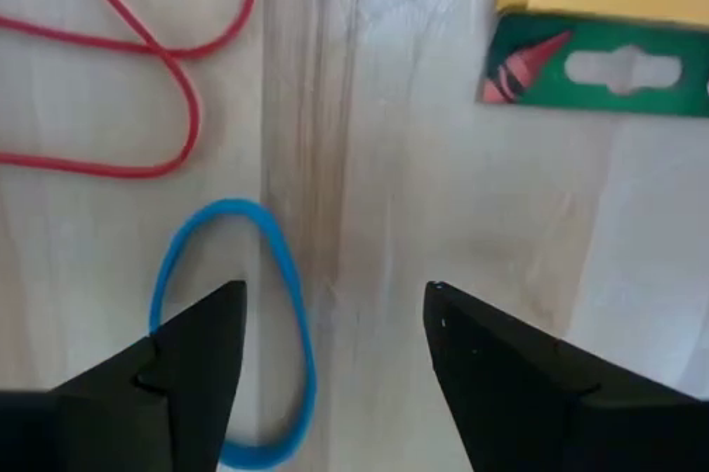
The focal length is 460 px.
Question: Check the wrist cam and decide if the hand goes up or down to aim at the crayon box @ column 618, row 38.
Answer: Up.

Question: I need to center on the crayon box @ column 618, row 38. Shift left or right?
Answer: Right.

